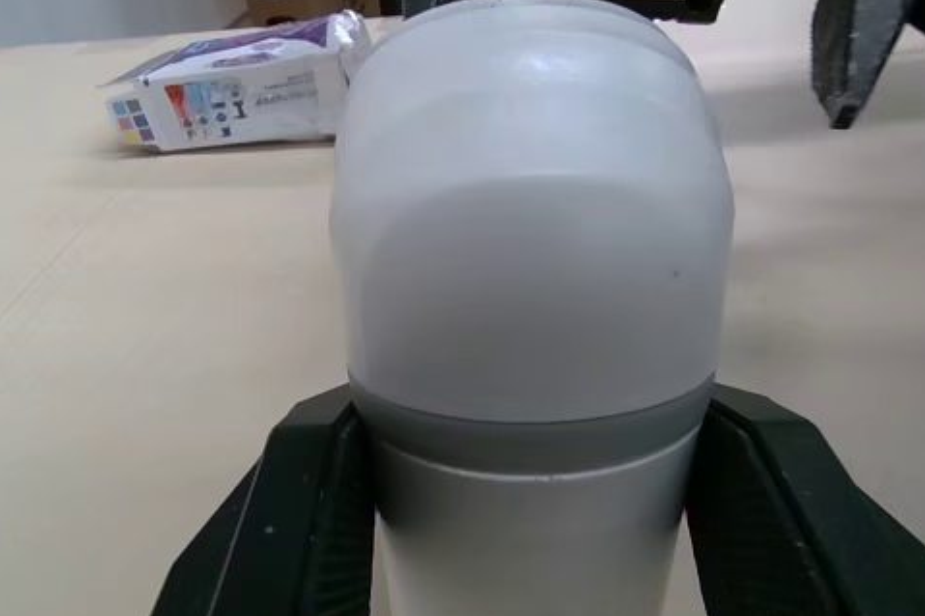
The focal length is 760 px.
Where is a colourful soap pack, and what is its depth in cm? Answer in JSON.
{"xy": [271, 84], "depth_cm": 32.7}
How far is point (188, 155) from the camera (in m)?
0.356
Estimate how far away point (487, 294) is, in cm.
7.0
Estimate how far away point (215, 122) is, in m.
0.345
